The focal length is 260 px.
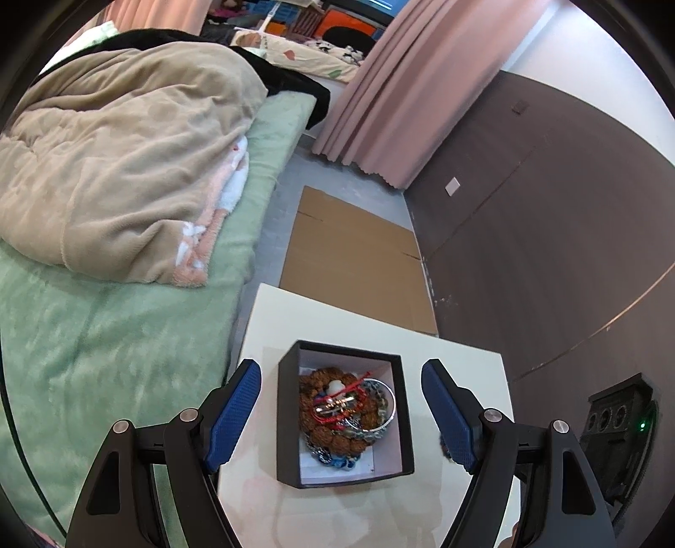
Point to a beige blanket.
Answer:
(127, 168)

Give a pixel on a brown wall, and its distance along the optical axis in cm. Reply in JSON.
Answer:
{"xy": [549, 231], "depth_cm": 65.3}

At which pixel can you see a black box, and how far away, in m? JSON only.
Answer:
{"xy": [344, 474], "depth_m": 0.201}

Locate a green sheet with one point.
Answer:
(105, 358)

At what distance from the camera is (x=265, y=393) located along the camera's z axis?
0.219 m

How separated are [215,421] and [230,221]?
0.307 meters

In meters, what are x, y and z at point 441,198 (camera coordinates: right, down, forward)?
(0.565, -0.527, 1.298)

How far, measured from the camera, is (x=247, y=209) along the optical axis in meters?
0.355

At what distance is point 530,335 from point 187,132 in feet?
3.205

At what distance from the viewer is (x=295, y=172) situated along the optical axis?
4.214 ft

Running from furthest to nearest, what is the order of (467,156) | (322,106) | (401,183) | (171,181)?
1. (401,183)
2. (467,156)
3. (322,106)
4. (171,181)

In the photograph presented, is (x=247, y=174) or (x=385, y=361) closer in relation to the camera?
(x=385, y=361)

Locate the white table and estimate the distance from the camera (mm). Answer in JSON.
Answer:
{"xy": [456, 366], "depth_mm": 352}

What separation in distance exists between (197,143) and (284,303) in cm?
27.8

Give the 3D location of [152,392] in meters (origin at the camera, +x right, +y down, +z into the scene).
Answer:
(-0.160, 0.085, 0.169)

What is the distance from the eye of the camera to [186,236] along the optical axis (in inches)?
9.00

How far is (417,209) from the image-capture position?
58.84 inches

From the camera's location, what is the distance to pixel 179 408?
0.176 metres

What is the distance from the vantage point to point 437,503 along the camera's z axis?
21.6 cm

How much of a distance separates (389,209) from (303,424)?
147.9 centimetres

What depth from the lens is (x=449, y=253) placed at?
113.6 cm

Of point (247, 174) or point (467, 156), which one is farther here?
point (467, 156)
